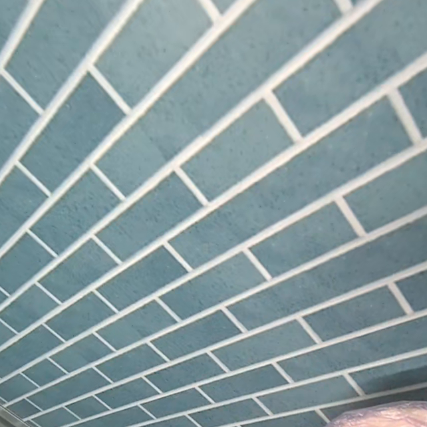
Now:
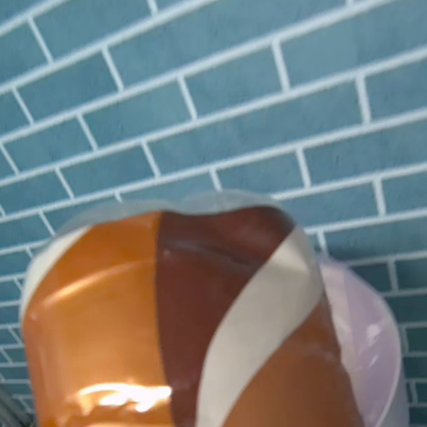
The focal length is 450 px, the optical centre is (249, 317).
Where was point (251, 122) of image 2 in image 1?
[330, 270]
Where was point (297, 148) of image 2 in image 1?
[389, 283]
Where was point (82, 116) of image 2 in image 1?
[159, 298]
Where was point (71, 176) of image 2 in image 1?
[162, 345]
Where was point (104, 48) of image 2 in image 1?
[164, 242]
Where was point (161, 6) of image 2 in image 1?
[210, 197]
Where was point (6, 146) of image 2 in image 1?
[99, 333]
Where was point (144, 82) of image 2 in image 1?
[210, 260]
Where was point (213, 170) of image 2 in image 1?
[300, 317]
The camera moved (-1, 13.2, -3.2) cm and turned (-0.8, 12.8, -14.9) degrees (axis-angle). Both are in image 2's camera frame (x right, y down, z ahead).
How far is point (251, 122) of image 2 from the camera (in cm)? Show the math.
Same point in image 1: (330, 270)
Lens distortion: small, but non-square pixels can throw off triangulation
Estimated depth ≈ 40.9 cm
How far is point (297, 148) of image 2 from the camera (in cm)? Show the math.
Same point in image 1: (389, 283)
Lens distortion: small, but non-square pixels can throw off triangulation
Estimated depth ≈ 41.1 cm
